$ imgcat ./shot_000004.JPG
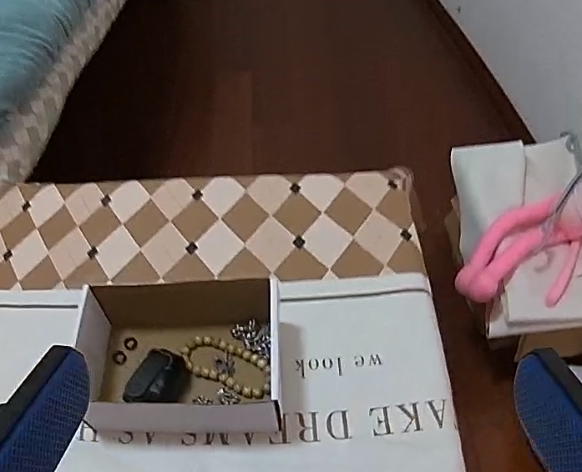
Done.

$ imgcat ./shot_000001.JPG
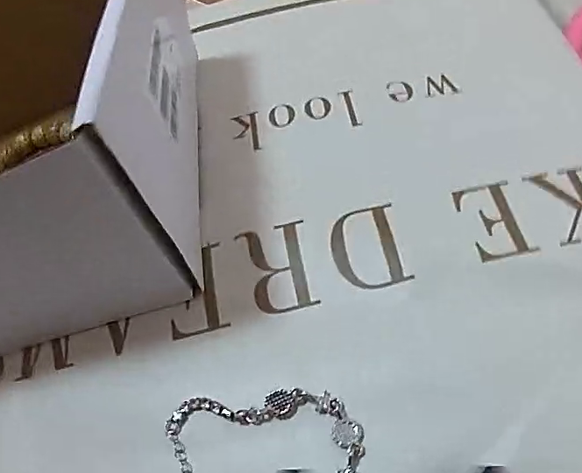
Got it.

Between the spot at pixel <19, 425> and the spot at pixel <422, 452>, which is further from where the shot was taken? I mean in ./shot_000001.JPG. The spot at pixel <19, 425>.
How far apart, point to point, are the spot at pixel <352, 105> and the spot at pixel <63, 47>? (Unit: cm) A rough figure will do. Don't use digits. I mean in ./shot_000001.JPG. Twelve centimetres.
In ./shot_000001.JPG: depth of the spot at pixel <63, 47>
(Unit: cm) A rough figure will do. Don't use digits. Twenty centimetres.
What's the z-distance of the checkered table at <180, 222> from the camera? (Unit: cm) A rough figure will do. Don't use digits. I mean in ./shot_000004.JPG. Sixty centimetres.
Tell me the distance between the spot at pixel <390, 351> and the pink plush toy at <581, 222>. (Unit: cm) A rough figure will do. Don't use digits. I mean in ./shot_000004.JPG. Fifty-six centimetres.
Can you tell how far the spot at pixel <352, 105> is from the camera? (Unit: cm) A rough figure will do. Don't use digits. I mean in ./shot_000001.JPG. Nineteen centimetres.
